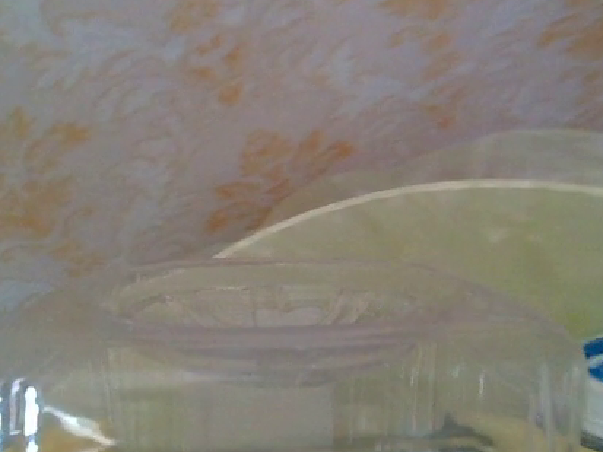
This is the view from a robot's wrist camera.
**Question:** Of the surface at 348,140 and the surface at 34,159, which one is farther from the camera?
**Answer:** the surface at 348,140

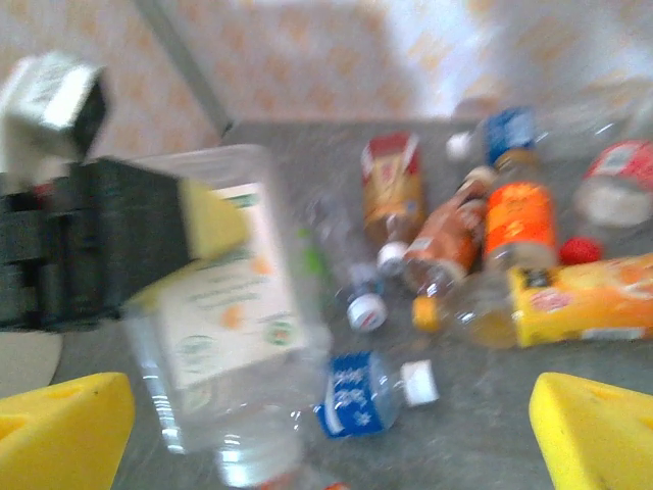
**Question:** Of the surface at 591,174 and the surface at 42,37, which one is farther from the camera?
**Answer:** the surface at 42,37

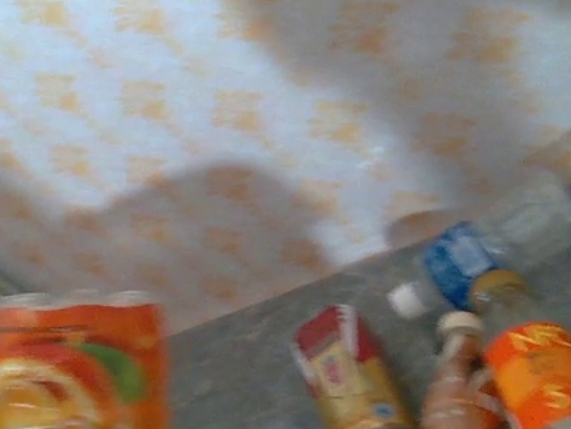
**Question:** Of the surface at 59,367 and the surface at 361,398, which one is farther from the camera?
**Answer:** the surface at 361,398

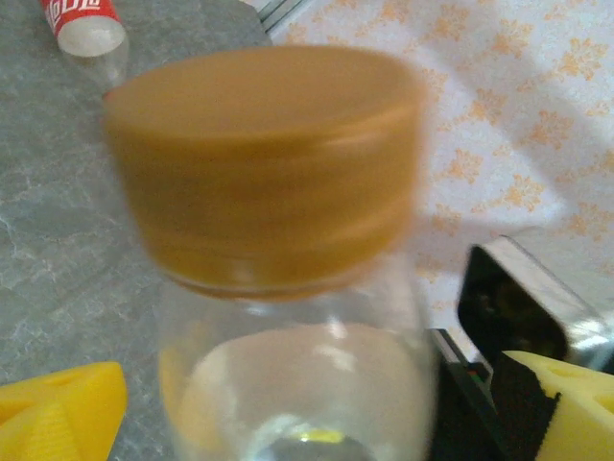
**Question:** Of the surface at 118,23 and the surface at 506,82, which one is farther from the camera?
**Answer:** the surface at 506,82

